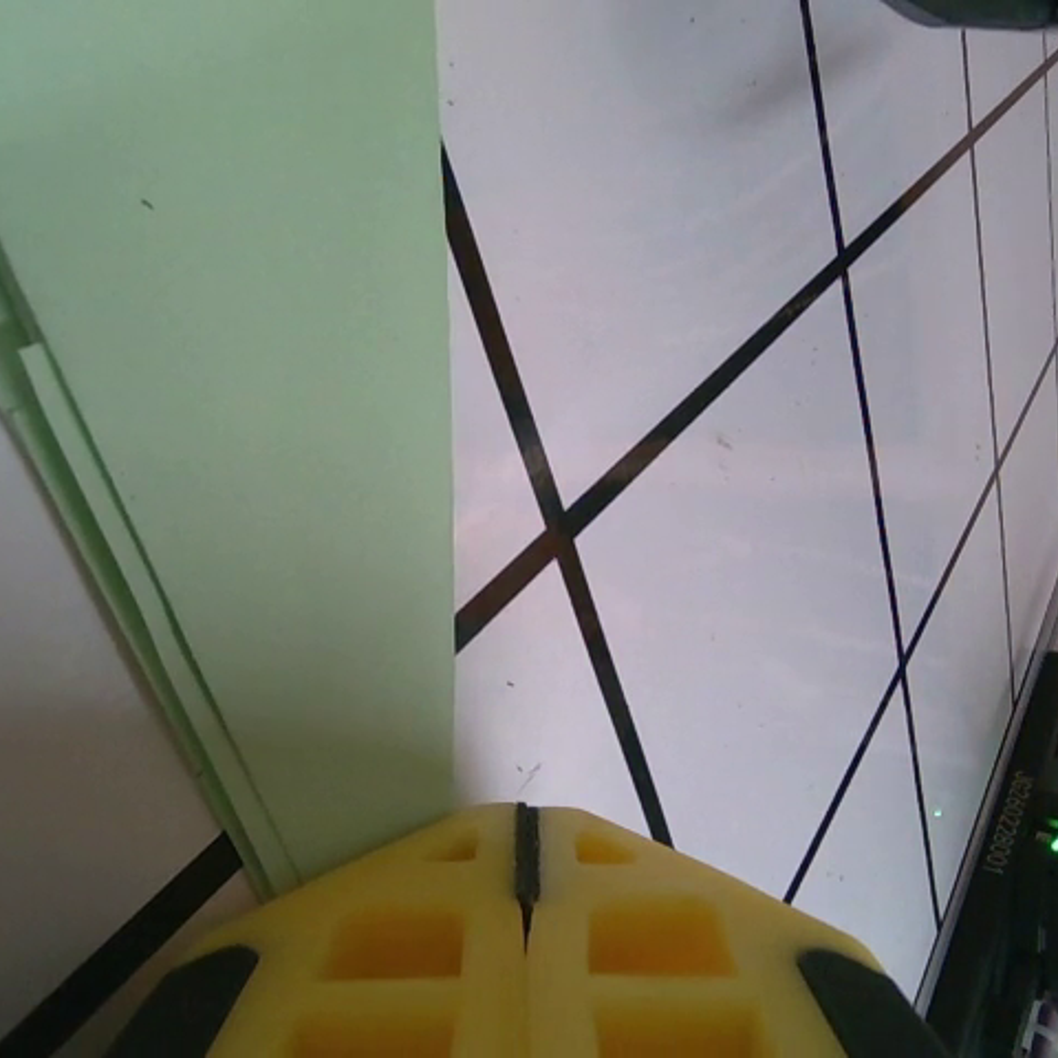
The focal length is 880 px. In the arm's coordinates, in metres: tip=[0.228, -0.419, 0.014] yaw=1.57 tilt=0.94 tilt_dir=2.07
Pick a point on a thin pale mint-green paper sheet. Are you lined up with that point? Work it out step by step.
Thin pale mint-green paper sheet: pixel (206, 181)
Going straight down, the gripper lands at: (479, 834)
Gap right in the image ≈ -0.033 m
Gap up in the image ≈ 0.063 m
Image right, in the arm's axes = (cos(yaw), sin(yaw)) = (cos(1.57), sin(1.57)) = (0.001, 1.000)
Image up, in the arm's axes = (-sin(yaw), cos(yaw)) = (-1.000, 0.001)
Move = gap right × image right + gap up × image up = -0.033 × (0.001, 1.000) + 0.063 × (-1.000, 0.001) = (-0.063, -0.033) m
New position = tip + move = (0.228, -0.419) + (-0.063, -0.033) = (0.165, -0.452) m
Length of the move = √((-0.063)² + (-0.033)²) = 0.071 m
Lined up (within 0.02 m)? 0.071 ≥ 0.02, so no
